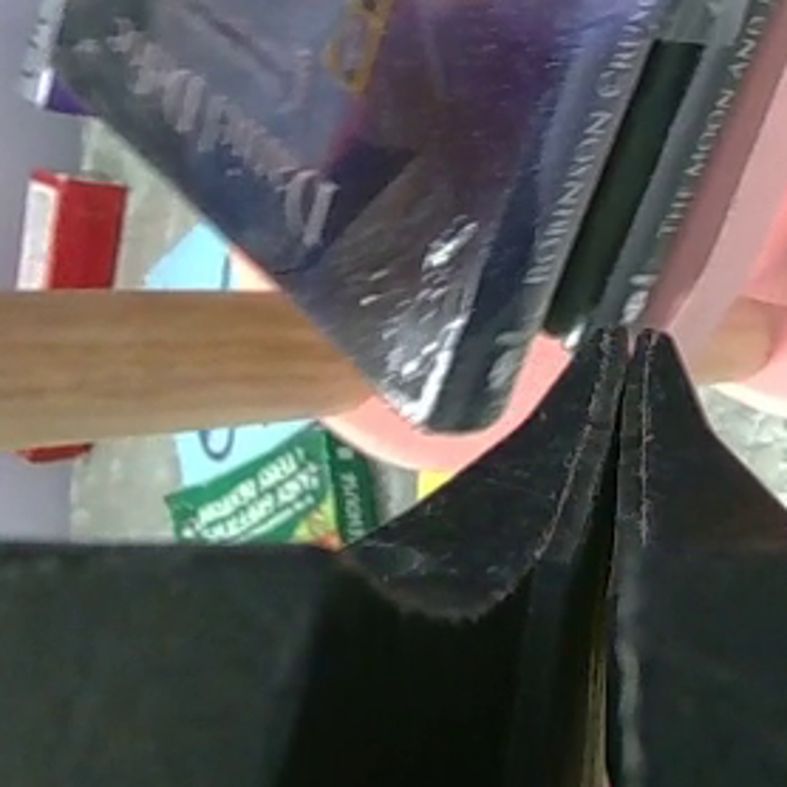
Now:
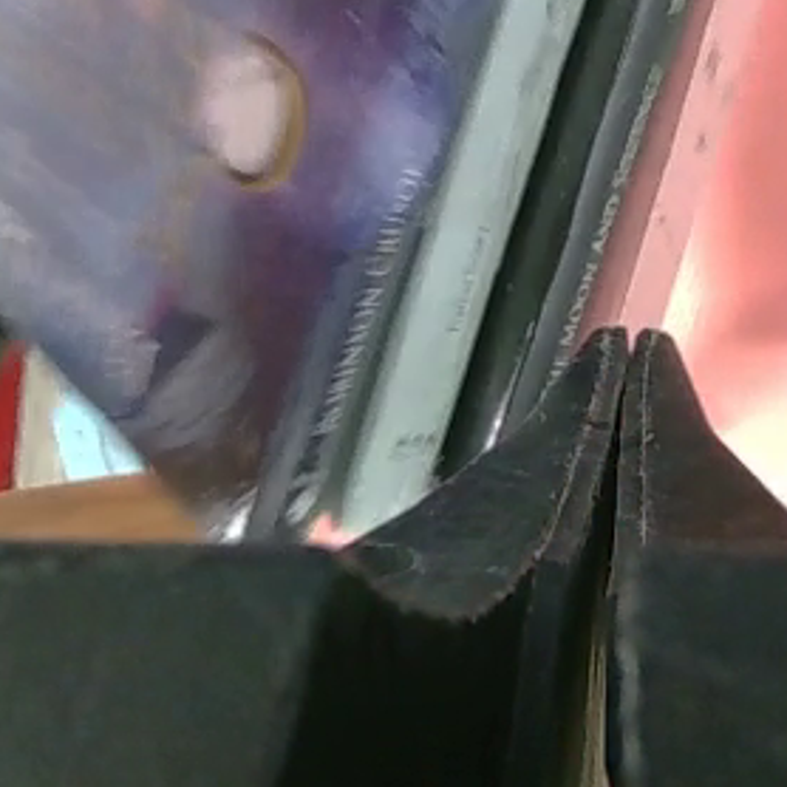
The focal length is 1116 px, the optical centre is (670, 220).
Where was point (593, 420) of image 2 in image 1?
on the gripper
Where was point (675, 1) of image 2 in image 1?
out of view
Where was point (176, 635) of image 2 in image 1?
on the gripper
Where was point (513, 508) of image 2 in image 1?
on the gripper
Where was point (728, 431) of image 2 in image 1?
out of view
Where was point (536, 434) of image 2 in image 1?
on the gripper
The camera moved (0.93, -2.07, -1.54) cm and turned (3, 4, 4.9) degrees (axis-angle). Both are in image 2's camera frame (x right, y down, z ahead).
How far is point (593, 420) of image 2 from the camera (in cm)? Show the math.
Same point in image 1: it moves with the camera, so can't triangulate
Depth ≈ 10.9 cm
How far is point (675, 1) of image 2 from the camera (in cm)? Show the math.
Same point in image 1: out of view, so can't triangulate
Depth ≈ 19.7 cm
